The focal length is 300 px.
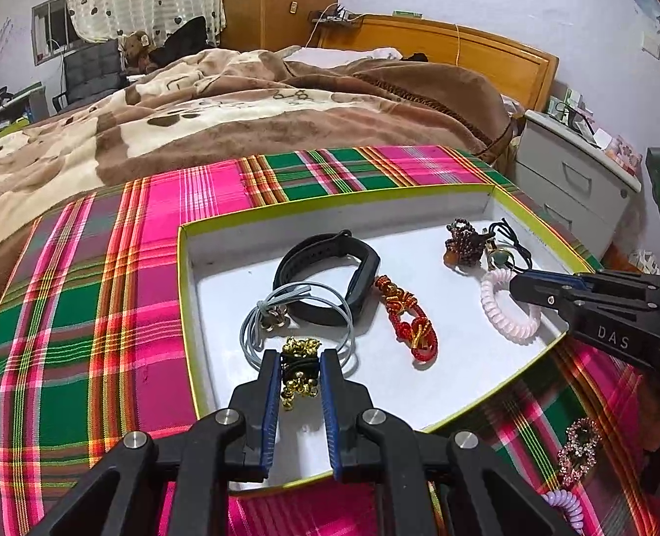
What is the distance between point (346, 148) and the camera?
357 mm

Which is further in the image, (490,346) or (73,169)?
(73,169)

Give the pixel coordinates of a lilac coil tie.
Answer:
[569,509]

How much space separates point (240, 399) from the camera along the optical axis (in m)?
0.078

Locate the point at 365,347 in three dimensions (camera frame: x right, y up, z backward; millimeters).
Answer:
(19, -42, -156)

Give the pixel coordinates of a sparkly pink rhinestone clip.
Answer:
(579, 448)

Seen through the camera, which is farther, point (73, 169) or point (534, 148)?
point (534, 148)

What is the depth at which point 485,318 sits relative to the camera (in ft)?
0.584

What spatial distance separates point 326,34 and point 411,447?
7.200 ft

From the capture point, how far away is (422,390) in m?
0.140

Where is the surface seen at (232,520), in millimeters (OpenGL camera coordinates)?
(-37, -102, -86)

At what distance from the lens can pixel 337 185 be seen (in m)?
0.283

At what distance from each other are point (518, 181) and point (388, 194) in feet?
2.597

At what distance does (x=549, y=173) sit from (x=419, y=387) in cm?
87.0

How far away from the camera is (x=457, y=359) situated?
154mm

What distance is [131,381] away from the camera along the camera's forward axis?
12.3 cm

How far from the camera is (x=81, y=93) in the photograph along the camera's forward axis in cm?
130.3

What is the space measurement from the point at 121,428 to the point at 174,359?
4.8cm

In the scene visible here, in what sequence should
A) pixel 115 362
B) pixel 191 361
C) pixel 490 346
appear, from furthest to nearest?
pixel 490 346 → pixel 115 362 → pixel 191 361

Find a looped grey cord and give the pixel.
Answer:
(257, 325)
